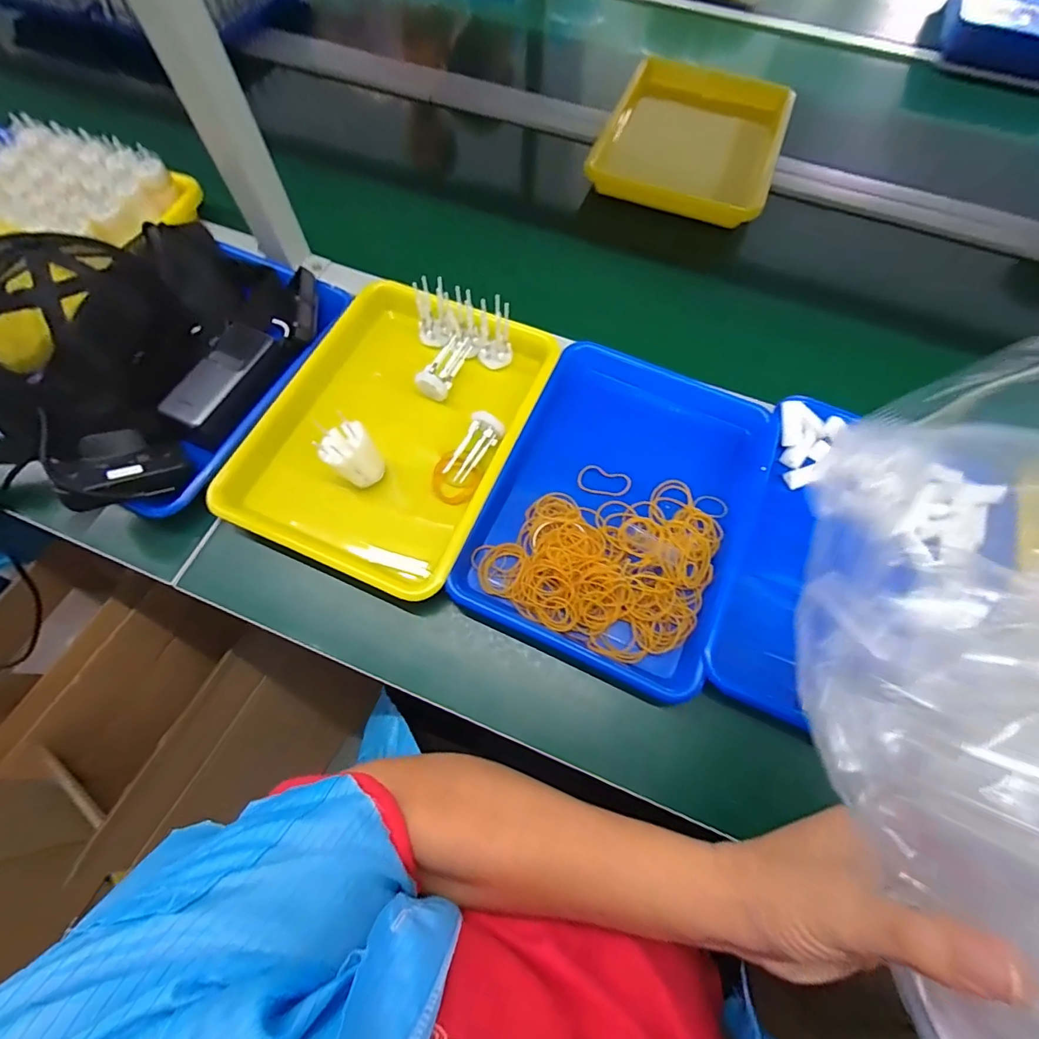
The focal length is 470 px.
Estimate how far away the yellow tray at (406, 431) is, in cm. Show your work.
Edge pixels: (513, 321), (375, 588)
Real size ≈ 32.3 cm
Size in the image = √((513 − 375)² + (588 − 321)²) = 301 px
Depth = focal length × real size ÷ size in the image = 470 × 32.3 ÷ 301 = 50.4 cm
